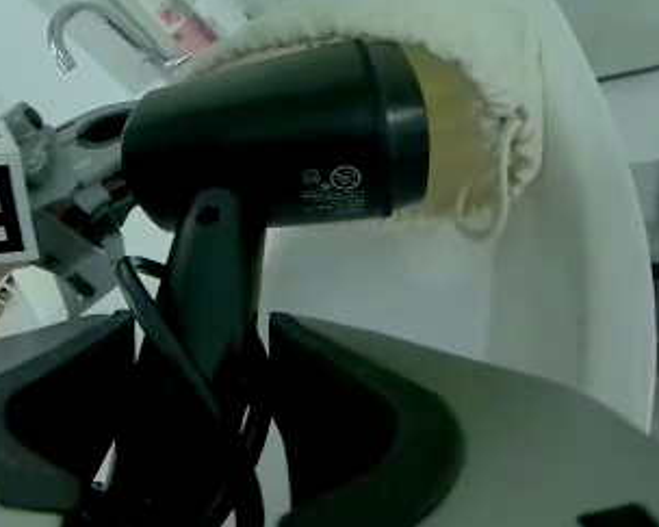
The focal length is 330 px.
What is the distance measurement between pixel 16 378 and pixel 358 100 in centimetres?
12.9

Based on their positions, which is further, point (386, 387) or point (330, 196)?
point (330, 196)

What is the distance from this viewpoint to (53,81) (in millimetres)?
620

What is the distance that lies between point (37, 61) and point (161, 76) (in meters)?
0.580

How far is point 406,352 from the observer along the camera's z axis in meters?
0.091

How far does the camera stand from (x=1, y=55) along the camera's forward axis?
53.8 centimetres

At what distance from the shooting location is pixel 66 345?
6.9 cm

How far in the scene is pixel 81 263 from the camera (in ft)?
0.539

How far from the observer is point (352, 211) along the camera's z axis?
125mm

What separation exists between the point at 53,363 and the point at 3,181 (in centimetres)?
10.7

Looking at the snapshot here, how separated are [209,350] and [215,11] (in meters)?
0.389

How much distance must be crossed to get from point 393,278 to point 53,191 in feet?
0.620

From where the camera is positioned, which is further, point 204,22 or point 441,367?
point 204,22

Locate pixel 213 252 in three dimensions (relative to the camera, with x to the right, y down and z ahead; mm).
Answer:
(-38, -2, 106)

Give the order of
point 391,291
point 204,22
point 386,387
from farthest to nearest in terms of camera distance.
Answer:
point 204,22
point 391,291
point 386,387

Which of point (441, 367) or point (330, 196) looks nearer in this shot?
point (441, 367)

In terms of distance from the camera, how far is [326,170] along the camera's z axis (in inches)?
4.72

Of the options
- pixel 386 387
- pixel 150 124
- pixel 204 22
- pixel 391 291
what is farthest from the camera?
pixel 204 22

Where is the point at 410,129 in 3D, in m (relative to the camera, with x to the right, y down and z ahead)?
(0.031, -0.046, 0.117)

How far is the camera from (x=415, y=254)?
188mm

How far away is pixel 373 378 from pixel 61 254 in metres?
0.176

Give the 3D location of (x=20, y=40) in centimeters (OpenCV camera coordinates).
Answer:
(-79.5, -55.9, 46.1)

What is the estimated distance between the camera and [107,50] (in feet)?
1.697
